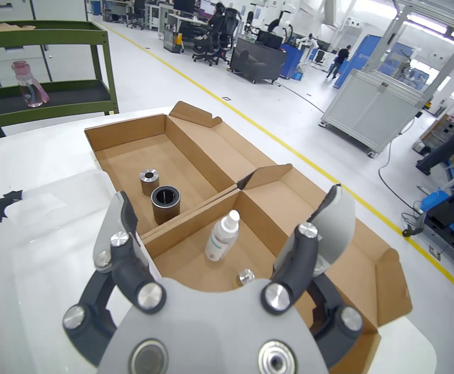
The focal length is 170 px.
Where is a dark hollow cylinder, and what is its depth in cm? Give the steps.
Pixel: (166, 205)
Opposite edges: (152, 206), (179, 202)
Size in the image = √((179 − 152)² + (206 − 202)²) = 27 px
Actual size ≈ 4.6 cm
Depth = focal length × actual size / size in the image = 170 × 4.6 / 27 = 29.0 cm
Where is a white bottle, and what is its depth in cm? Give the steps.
Pixel: (221, 237)
Opposite edges: (212, 228), (235, 243)
Size in the image = √((235 − 212)² + (243 − 228)²) = 27 px
Actual size ≈ 4.1 cm
Depth = focal length × actual size / size in the image = 170 × 4.1 / 27 = 25.8 cm
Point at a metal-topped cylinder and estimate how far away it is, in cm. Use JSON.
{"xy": [149, 181], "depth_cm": 34.3}
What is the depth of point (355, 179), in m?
1.665
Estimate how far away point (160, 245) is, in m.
0.280
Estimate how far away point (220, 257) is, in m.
0.300
